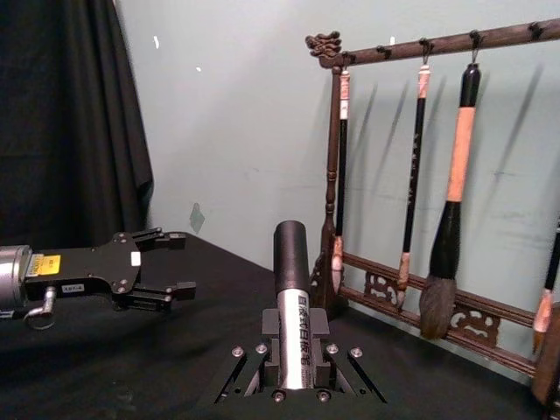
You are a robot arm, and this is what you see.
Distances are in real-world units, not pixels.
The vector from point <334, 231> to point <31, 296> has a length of 32cm.
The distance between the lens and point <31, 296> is 31cm.
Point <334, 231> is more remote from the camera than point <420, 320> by 8cm.
